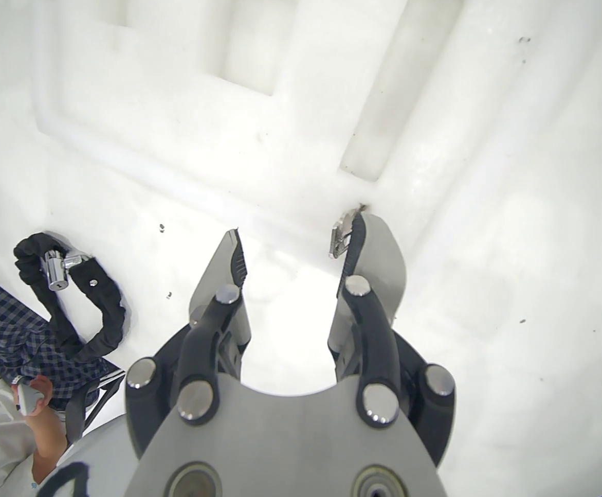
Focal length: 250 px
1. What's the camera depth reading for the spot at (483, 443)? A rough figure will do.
Approximately 9 inches.
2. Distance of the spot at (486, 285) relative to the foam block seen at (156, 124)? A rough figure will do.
I get 10 inches.
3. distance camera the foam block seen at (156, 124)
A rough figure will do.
I'd say 6 inches.
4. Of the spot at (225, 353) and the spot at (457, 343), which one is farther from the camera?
The spot at (457, 343) lies farther out.
